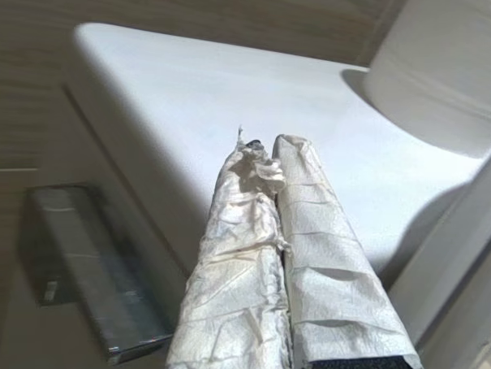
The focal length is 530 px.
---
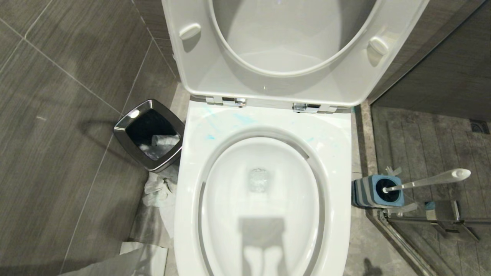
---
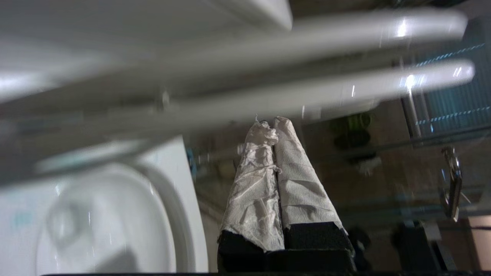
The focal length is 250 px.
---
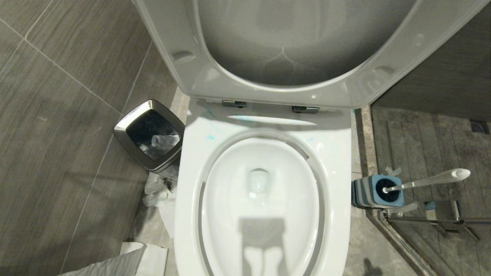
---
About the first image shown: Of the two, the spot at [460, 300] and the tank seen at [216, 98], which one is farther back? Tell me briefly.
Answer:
That's the tank seen at [216, 98].
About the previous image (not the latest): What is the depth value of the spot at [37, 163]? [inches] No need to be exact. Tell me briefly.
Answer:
Roughly 14 in.
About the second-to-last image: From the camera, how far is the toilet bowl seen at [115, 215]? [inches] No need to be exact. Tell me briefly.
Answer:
Maybe 22 in.
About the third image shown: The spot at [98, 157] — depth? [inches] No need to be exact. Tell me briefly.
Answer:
About 17 in.
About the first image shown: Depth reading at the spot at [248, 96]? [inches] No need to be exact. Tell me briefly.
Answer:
About 11 in.
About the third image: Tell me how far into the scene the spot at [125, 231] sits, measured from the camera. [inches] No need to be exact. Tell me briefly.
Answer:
The spot at [125, 231] sits about 23 in away.
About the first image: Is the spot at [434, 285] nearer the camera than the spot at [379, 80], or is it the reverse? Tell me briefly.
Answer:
The spot at [434, 285], it seems.
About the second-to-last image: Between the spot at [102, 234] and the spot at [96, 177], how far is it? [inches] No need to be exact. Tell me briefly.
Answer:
Around 6 in, point to point.
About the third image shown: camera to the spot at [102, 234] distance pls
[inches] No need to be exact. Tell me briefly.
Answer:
About 22 in from the camera.
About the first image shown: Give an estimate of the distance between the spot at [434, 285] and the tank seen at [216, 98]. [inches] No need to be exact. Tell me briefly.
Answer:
Around 6 in.
